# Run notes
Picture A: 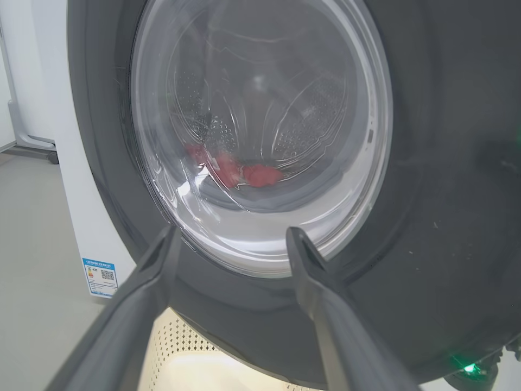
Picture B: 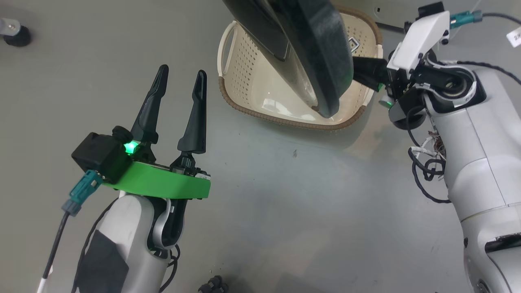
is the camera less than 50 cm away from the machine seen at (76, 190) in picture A Yes
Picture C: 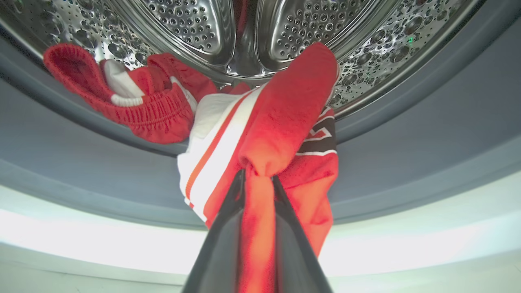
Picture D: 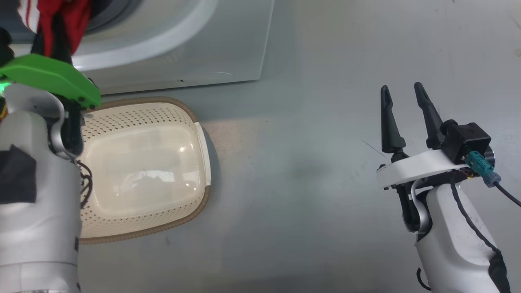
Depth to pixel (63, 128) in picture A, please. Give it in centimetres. About 34.5 cm
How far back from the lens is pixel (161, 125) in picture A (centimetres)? About 38.2 cm
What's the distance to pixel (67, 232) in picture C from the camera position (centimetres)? About 14.7 cm
